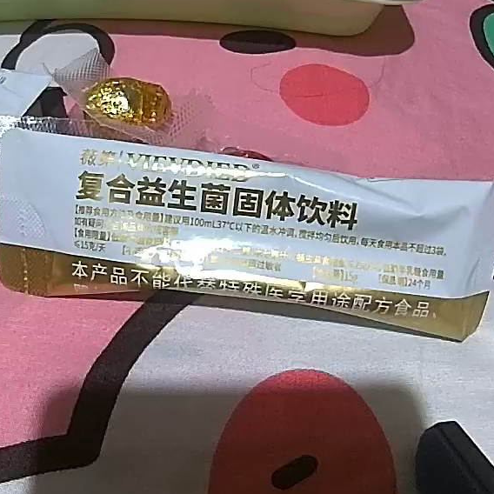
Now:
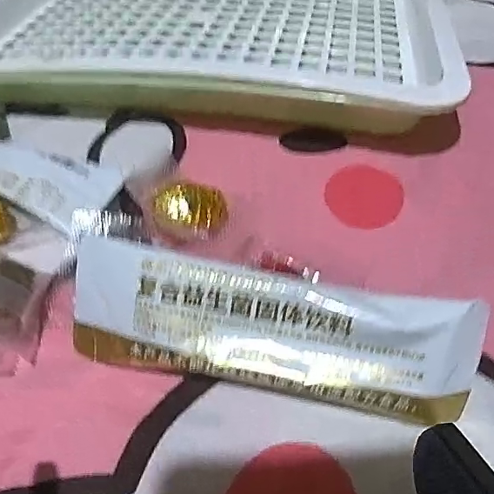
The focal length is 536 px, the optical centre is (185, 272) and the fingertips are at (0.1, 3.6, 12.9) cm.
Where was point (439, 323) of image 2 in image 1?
[457, 208]
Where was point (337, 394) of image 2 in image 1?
[343, 302]
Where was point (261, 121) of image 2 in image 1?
[196, 23]
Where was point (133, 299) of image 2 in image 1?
[72, 204]
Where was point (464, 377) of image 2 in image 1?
[485, 276]
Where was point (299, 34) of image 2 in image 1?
out of view
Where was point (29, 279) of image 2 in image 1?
out of view
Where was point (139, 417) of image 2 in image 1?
[92, 358]
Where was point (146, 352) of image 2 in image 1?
[94, 271]
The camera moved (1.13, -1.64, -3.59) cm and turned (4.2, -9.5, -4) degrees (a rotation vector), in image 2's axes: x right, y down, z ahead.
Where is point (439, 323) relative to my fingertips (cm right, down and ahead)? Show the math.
Match in image 1: (457, 208)
Lens distortion: significant, but it mostly cancels in the depth
With the camera's turn undone = (457, 208) rotated by (-4.2, 9.5, 4) degrees = (581, 267)
Disparity in x = 581 − 439 = 142 px
Pixels from centre = 581 − 185 = 396 px
Depth = (focal length × move right − pixels from centre × move ahead) ÷ disparity = (536 × 1.13 − 396 × (-3.59)) ÷ 142 = (605.68 − (-1421.64)) ÷ 142 = 2027.32 ÷ 142 = 14.3 cm
Right of the camera ≈ 7.4 cm
Down from the camera ≈ 1.5 cm
From the fingertips = (right, down, depth) − fingertips = (7.4, 1.5, 14.3) − (0.1, 3.6, 12.9) = (7.3, -2.1, 1.4) cm
Between the fingers? no
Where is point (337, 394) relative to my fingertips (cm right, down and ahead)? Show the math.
Match in image 1: (343, 302)
Lens distortion: small
With the camera's turn undone = (343, 302) rotated by (-4.2, 9.5, 4) degrees = (443, 360)
Disparity in x = 443 − 337 = 106 px
Pixels from centre = 443 − 185 = 258 px
Depth = (focal length × move right − pixels from centre × move ahead) ÷ disparity = (536 × 1.13 − 258 × (-3.59)) ÷ 106 = (605.68 − (-926.22)) ÷ 106 = 1531.9 ÷ 106 = 14.5 cm
Right of the camera ≈ 4.3 cm
Down from the camera ≈ 3.4 cm
From the fingertips = (right, down, depth) − fingertips = (4.3, 3.4, 14.5) − (0.1, 3.6, 12.9) = (4.2, -0.2, 1.6) cm
Between the fingers? maybe
